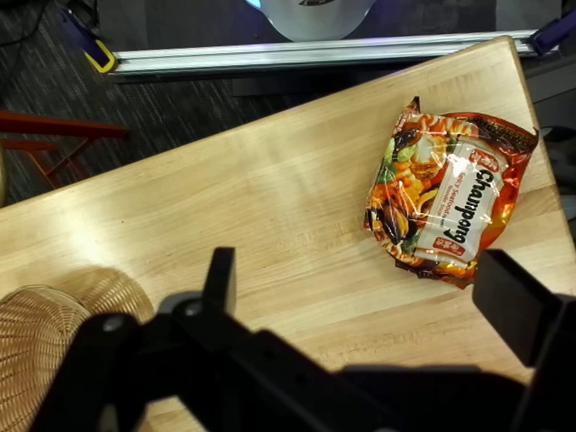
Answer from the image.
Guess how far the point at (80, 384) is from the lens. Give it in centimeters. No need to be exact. 8 cm
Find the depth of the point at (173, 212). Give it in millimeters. 492 mm
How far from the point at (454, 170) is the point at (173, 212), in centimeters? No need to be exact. 30 cm
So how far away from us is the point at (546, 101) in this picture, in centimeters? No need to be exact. 88 cm
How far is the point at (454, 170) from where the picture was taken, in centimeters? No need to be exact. 42 cm
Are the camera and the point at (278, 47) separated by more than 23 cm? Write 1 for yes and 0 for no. 1
